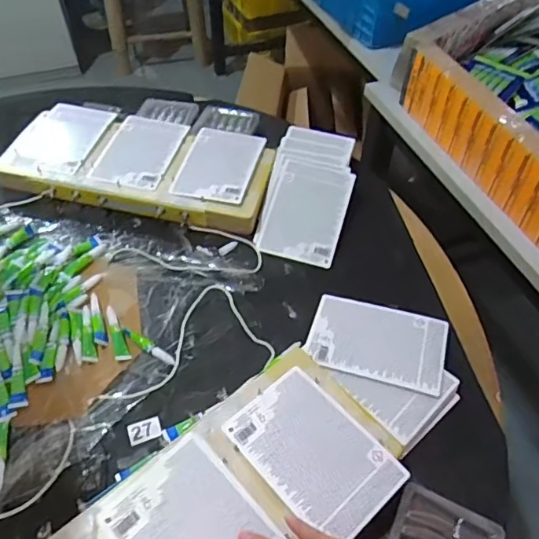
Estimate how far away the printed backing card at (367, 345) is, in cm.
65.6
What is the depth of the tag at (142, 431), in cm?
58.5
